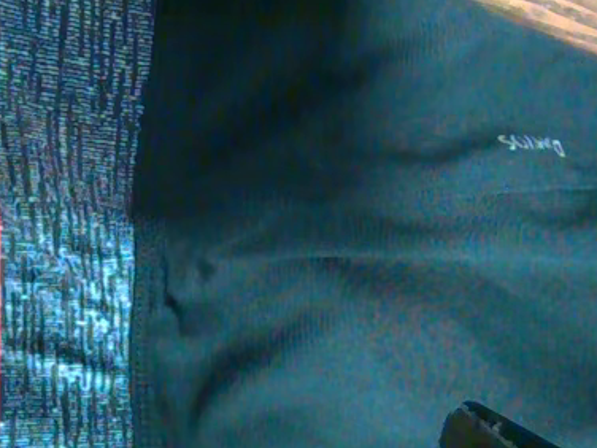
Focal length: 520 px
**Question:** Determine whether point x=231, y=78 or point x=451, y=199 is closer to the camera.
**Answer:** point x=231, y=78

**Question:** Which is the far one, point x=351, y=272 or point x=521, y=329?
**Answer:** point x=521, y=329

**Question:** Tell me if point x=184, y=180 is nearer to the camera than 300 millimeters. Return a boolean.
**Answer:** true

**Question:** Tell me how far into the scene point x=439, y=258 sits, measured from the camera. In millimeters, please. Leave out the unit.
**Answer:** 189

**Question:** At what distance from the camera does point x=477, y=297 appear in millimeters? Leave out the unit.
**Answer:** 196

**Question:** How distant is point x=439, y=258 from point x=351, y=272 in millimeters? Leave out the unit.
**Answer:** 34

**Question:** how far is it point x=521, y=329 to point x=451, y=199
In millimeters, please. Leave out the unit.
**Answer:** 58

